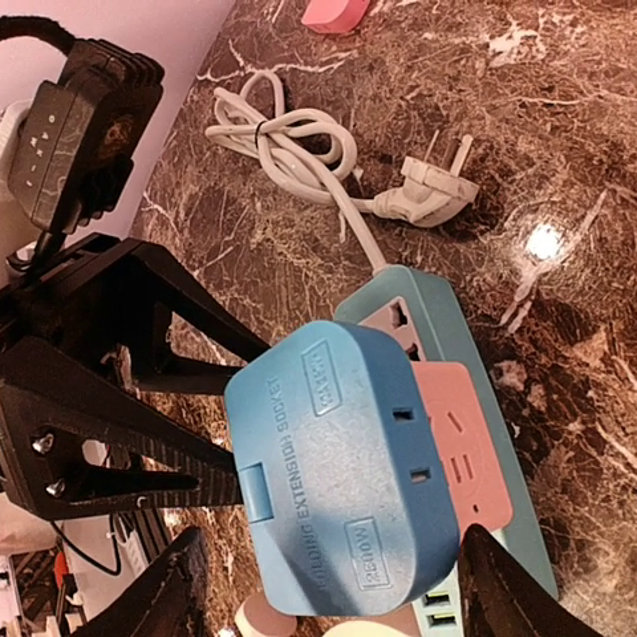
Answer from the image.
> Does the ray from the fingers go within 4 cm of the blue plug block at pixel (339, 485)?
Yes.
